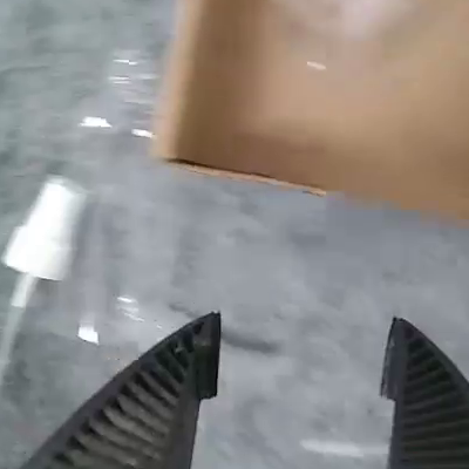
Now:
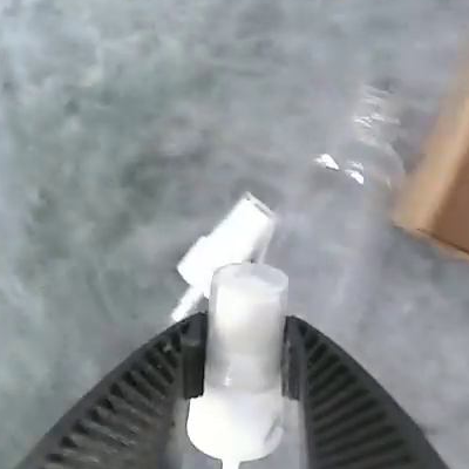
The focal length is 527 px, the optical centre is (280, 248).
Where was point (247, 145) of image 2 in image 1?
[49, 135]
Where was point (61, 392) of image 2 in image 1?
out of view
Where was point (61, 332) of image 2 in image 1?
out of view
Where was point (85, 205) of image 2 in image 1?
out of view
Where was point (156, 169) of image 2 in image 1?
out of view
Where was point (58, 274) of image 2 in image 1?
out of view
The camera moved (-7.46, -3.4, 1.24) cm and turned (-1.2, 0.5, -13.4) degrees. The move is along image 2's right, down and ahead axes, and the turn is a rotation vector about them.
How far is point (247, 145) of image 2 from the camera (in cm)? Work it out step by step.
In image 1: (49, 135)
Lens distortion: small
Corrected for the turn = (49, 135) rotated by (1.2, -0.5, 13.4) degrees = (76, 71)
Parallax in x = 76 - 247 = -171 px
Pixels from centre = 76 - 280 = -204 px
Depth = (focal length * move right - pixels from centre * move ahead) / parallax = (527 * (-7.46) - (-204) * 1.24) / (-171) = (-3931.42 - (-252.96)) / (-171) = -3678.46 / (-171) = 21.5 cm
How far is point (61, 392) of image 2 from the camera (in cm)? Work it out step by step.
In image 1: out of view, so can't triangulate
Depth ~ 23.5 cm
